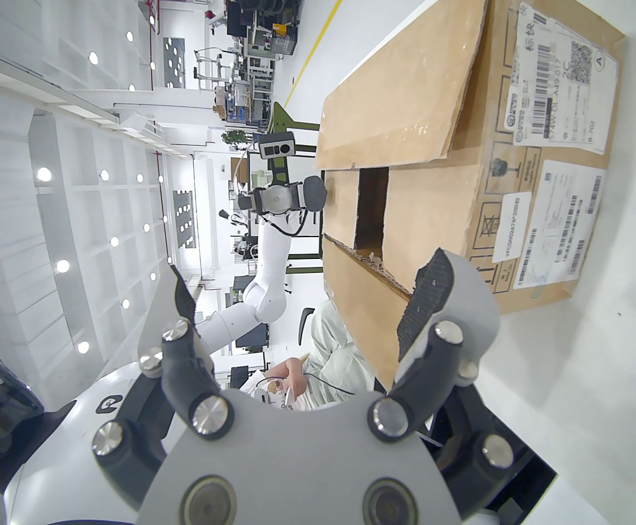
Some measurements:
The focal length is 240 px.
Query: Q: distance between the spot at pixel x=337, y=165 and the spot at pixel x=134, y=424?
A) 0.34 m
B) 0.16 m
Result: A
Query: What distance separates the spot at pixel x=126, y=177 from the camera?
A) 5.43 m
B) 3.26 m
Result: A
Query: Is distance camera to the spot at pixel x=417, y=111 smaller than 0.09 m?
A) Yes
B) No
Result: B
